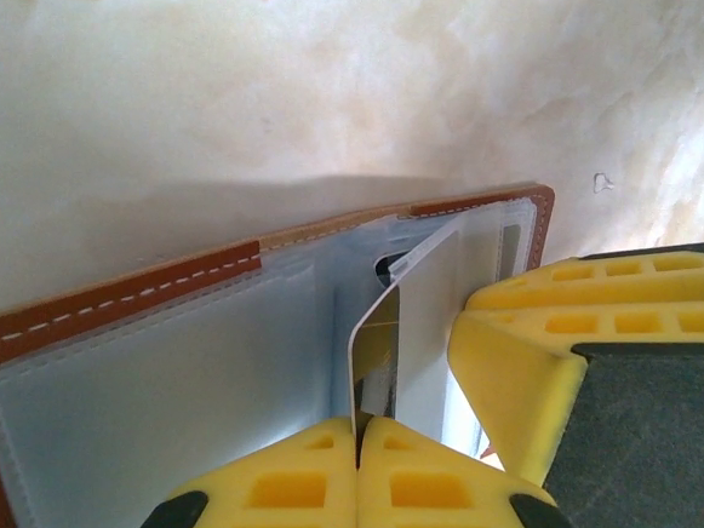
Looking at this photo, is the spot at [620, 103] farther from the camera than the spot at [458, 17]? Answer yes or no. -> Yes
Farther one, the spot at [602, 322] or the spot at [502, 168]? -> The spot at [502, 168], by depth.
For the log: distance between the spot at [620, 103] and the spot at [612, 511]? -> 12.8 cm
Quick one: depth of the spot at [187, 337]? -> Depth: 9.0 cm.
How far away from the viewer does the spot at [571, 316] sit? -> I'd say 10.0 cm.
